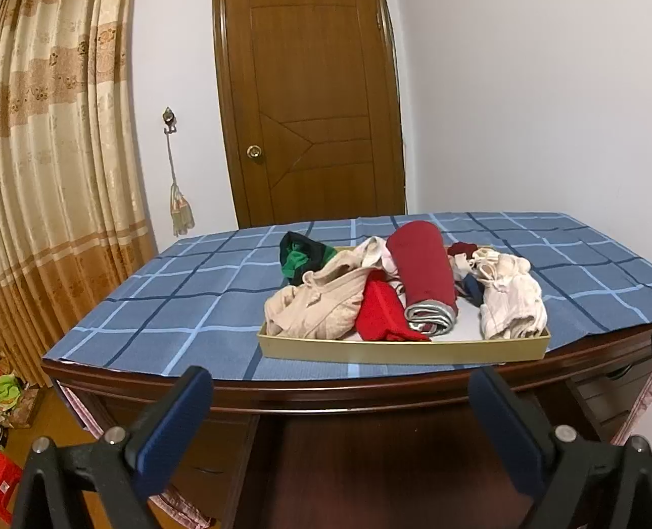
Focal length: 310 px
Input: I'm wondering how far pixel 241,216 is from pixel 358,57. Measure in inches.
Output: 39.4 in
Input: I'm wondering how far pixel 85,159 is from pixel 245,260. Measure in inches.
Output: 42.6 in
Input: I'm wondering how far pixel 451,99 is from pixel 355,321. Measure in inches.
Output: 49.9 in
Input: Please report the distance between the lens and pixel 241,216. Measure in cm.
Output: 144.7 cm
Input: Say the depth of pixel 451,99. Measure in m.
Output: 1.158 m
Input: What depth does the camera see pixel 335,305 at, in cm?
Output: 31.8 cm
